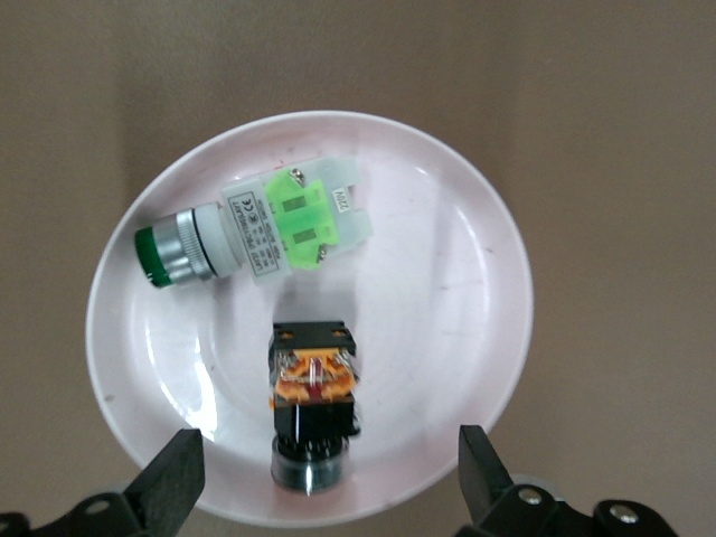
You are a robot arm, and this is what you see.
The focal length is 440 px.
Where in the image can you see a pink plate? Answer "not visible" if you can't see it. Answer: (482, 335)
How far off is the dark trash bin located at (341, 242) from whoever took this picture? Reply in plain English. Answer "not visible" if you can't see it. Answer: not visible
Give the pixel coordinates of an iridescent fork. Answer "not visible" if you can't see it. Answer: not visible
